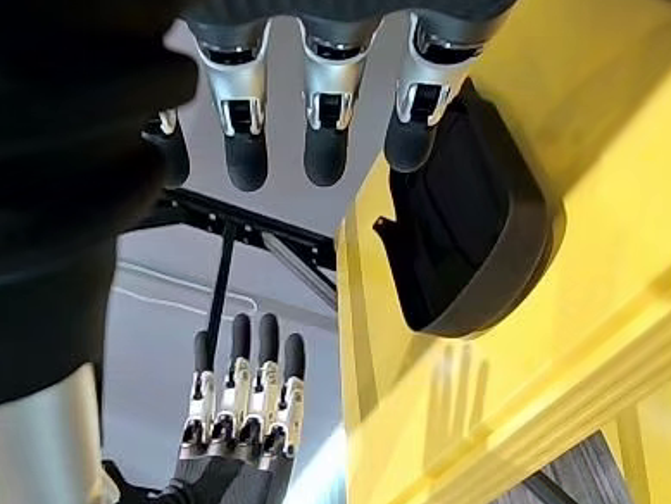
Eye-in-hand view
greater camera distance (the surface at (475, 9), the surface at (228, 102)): The surface at (228, 102)
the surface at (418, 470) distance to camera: 39.8 centimetres
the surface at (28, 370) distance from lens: 6.0 centimetres
